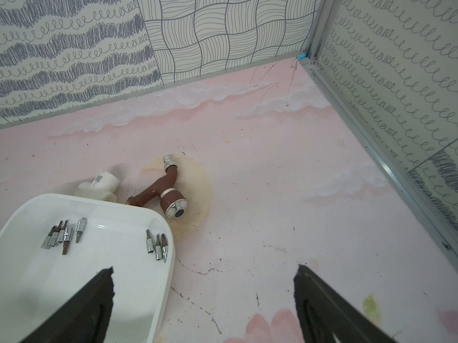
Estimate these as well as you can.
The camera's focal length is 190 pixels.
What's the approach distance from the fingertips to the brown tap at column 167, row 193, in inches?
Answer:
Looks like 7 in.
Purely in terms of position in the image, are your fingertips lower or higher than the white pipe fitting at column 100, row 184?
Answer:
The fingertips are lower in the image.
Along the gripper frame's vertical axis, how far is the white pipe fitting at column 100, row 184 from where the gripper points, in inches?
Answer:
The gripper should go 3 in down.
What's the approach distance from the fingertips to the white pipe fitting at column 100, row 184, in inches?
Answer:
Looks like 8 in.
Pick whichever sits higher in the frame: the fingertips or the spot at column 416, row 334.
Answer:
In the frame, the fingertips appear higher than the spot at column 416, row 334.
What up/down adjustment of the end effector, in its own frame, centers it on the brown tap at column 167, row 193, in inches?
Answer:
Move 3 in down.
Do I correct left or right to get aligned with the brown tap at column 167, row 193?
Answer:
From what I can see, left.
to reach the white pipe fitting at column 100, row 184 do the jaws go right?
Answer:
No.
